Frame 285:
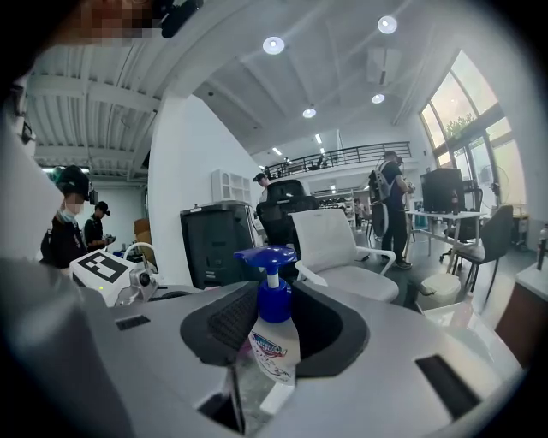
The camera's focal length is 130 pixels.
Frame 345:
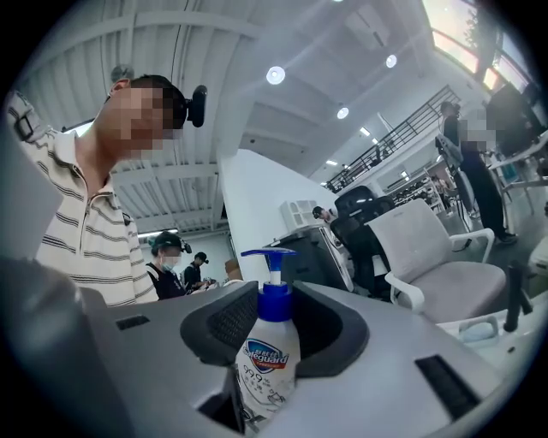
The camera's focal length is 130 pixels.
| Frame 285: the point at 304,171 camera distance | 18.5 ft. |
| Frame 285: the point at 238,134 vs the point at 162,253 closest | The point at 162,253. |
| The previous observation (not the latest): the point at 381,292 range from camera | 1.6 ft. |
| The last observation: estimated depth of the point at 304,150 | 19.6 ft. |
